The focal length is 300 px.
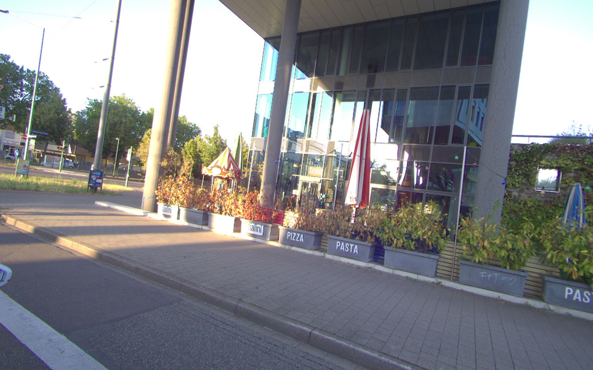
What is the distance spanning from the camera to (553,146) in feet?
51.9

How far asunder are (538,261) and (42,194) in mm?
17877

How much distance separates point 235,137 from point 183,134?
64818 mm

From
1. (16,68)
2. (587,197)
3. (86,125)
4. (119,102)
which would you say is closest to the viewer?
(587,197)

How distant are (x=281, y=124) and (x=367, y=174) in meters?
3.86

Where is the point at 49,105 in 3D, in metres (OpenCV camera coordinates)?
(-39.50, -13.37, 48.43)

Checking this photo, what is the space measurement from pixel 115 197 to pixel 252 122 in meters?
8.84

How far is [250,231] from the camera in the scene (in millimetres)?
8000

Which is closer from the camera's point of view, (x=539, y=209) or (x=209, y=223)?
(x=209, y=223)

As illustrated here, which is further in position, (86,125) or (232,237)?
(86,125)

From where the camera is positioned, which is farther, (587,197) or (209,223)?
(587,197)

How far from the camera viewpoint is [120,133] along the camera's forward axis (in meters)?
57.0

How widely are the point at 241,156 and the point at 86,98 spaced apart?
220 feet

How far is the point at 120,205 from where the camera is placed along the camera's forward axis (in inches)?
518

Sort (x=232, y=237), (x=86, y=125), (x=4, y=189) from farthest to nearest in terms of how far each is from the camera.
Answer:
(x=86, y=125)
(x=4, y=189)
(x=232, y=237)

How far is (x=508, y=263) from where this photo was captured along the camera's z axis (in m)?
5.28

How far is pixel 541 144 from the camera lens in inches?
637

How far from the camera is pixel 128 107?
68951mm

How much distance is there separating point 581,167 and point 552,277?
46.5 feet

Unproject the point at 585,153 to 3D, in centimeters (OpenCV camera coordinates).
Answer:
(1431, -190, 1515)

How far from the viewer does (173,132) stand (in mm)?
13580

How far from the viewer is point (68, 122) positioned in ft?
165

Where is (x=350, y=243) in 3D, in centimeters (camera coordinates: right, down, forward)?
(115, 104, 660)
